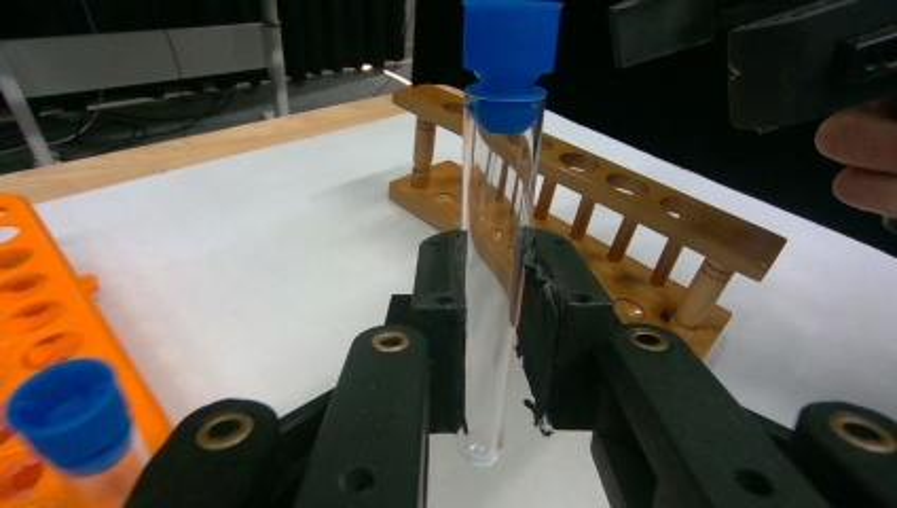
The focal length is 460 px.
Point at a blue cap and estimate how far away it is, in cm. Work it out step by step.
Location: (66, 411)
Edges: (39, 374), (120, 455)
Span in the image = sqrt((120 - 39)^2 + (455 - 374)^2) = 115 px
Real span ≈ 2.1 cm
Depth = focal length * real span / span in the image = 460 * 2.1 / 115 = 8.4 cm
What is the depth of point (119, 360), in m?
0.169
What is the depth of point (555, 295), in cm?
7.8
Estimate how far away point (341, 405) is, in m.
0.059
